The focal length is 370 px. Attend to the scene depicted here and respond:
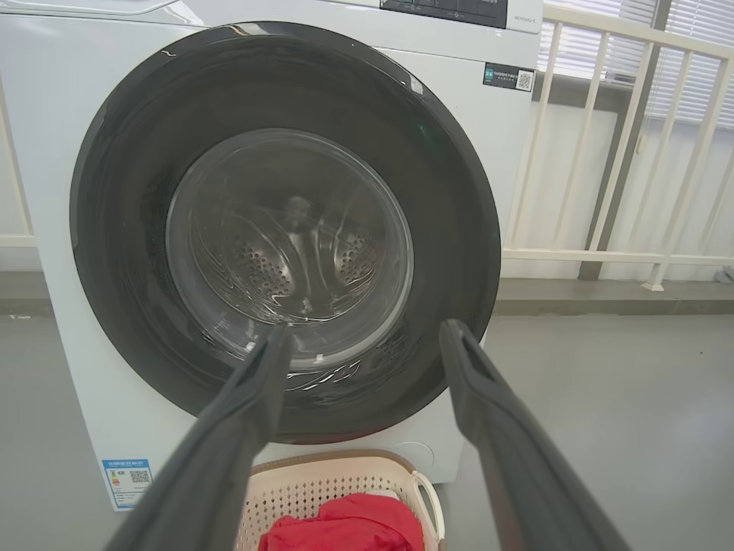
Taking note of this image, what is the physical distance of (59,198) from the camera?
441 mm

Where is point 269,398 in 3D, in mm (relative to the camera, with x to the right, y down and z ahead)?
(-22, 29, 86)

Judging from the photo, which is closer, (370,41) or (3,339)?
(370,41)

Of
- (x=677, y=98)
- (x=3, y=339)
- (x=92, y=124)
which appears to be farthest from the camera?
(x=677, y=98)

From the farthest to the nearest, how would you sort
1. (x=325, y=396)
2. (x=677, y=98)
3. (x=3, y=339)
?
(x=677, y=98) → (x=3, y=339) → (x=325, y=396)

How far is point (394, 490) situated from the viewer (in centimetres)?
59.5

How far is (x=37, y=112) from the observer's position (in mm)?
412

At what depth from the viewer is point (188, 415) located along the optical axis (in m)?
0.55

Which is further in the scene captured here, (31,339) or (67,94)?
(31,339)

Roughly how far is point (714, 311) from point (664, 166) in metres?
0.73

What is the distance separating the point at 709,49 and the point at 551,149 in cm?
71.8

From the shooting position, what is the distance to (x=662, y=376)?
1.13m

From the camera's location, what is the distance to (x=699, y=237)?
5.806ft

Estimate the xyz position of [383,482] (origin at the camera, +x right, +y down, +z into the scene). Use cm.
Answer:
(2.9, 34.8, 60.5)

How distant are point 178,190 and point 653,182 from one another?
196.9 centimetres

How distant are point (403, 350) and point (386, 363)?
3.2 cm

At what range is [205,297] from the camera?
530 millimetres

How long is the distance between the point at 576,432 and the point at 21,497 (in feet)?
3.85

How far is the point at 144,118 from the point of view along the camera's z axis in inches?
15.63

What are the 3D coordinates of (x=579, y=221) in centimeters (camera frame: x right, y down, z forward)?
(100.1, -25.2, 171.6)

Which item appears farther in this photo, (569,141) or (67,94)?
(569,141)

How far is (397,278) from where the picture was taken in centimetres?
50.9

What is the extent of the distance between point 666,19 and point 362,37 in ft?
5.75
